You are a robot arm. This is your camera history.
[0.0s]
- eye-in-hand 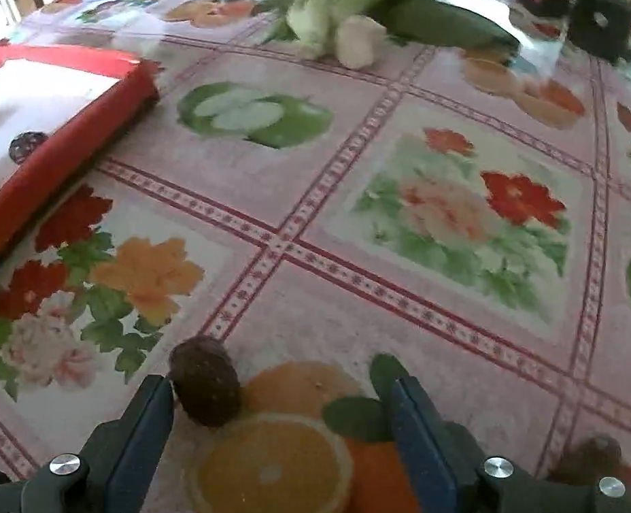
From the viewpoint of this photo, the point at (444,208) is 0.165 m away.
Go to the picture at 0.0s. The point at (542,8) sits 0.298 m from the camera.
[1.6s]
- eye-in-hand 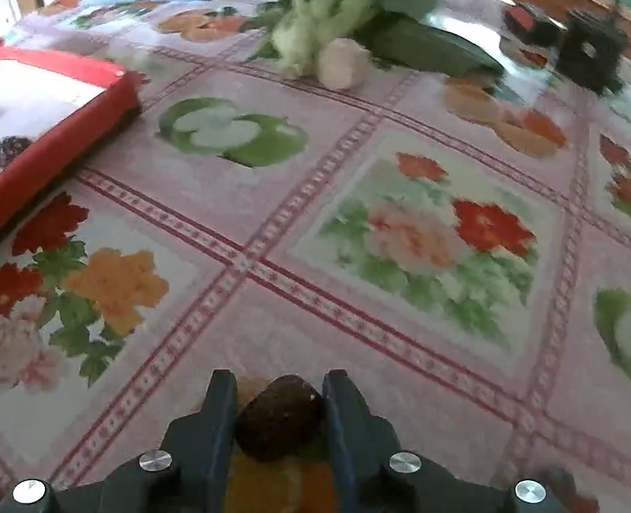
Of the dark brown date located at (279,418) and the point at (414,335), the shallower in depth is the dark brown date located at (279,418).
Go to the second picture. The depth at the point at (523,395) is 0.131 m.
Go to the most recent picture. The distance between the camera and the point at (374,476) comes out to 0.075 m.
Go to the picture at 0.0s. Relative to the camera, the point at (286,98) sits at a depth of 0.208 m.
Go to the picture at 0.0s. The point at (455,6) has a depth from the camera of 0.282 m.
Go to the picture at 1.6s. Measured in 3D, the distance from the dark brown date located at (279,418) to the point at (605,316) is 0.148 m.
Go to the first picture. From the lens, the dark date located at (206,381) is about 0.112 m away.
